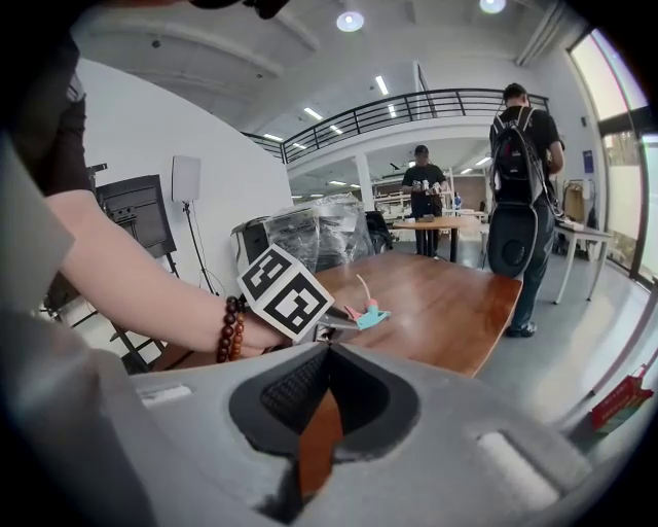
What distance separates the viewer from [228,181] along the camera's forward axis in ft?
4.913

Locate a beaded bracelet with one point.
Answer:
(228, 327)

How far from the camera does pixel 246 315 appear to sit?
14.6 cm

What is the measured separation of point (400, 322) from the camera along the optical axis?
291 mm

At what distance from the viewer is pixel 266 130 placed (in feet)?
12.016

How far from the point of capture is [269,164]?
2.109 m

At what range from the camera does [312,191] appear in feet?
15.890

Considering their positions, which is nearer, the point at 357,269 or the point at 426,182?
the point at 357,269

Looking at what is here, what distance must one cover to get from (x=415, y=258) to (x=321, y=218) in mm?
457

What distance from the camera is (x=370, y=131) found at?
2817 millimetres

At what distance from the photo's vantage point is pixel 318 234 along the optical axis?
2.280 ft

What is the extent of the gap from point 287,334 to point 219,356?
73 mm

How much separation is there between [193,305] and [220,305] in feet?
0.091

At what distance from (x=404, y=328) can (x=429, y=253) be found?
1975mm

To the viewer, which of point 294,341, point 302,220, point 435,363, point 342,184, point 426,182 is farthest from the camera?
point 342,184

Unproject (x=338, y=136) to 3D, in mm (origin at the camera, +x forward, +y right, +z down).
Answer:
(3369, 207, -3317)

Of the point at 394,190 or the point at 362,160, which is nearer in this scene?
the point at 362,160

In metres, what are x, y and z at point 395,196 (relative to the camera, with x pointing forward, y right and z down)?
(3.532, 1.605, -1.698)
